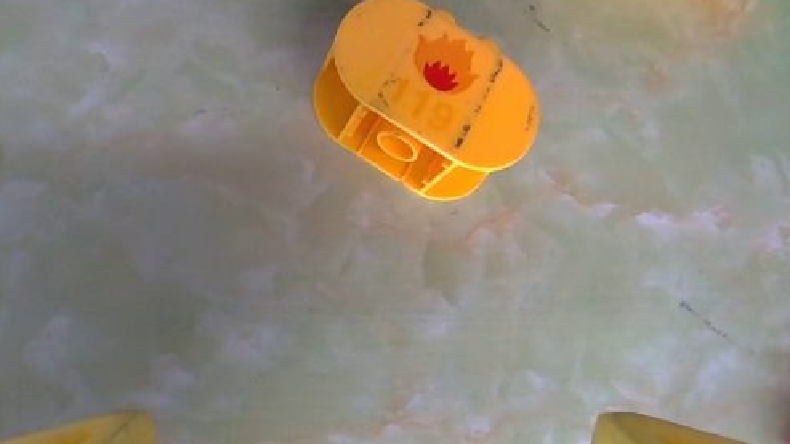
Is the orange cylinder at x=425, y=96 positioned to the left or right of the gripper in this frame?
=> right
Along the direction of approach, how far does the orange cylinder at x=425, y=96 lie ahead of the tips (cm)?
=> approx. 9.7 cm
